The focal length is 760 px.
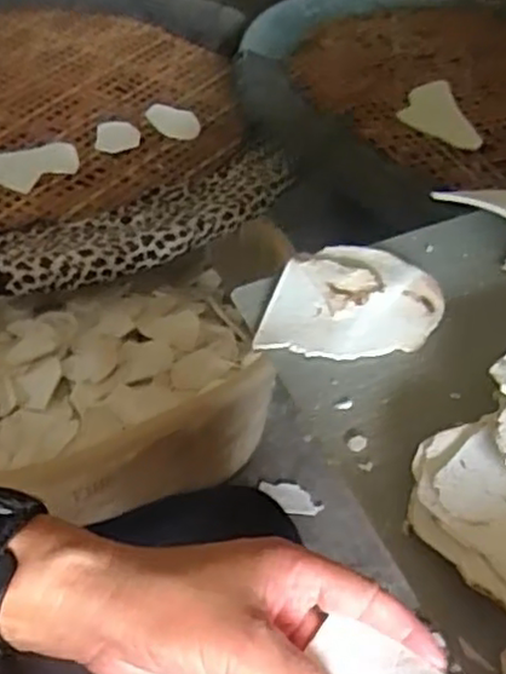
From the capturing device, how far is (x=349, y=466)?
486mm

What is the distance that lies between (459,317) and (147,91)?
100.4cm

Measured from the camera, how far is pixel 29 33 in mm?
1517

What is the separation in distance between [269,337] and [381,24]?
3.740 ft

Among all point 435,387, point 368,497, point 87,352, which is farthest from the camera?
point 87,352

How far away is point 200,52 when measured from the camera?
1.48 m

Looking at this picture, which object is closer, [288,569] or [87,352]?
[288,569]

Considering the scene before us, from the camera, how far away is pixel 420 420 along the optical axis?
19.75 inches

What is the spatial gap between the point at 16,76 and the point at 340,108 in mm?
587

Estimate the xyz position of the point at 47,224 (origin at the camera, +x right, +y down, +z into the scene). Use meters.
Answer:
(-0.276, -0.152, 1.084)

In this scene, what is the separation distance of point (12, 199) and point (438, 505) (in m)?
0.89

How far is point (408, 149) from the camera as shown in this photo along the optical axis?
3.790 ft

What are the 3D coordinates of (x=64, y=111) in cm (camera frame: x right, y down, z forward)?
(-30.7, -37.1, 132.2)

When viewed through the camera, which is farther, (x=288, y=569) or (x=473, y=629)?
(x=473, y=629)

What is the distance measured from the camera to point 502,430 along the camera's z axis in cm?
43.9

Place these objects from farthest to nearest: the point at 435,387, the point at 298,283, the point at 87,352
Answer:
the point at 87,352 → the point at 298,283 → the point at 435,387

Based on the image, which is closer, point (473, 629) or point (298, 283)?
point (473, 629)

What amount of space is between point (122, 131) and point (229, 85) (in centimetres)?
21.4

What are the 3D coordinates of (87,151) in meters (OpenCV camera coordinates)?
(-0.251, -0.285, 1.227)

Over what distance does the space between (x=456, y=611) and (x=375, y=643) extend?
11.3cm

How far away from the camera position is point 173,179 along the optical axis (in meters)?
1.17

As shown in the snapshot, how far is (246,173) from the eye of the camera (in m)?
1.14

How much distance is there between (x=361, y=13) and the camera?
5.101 feet
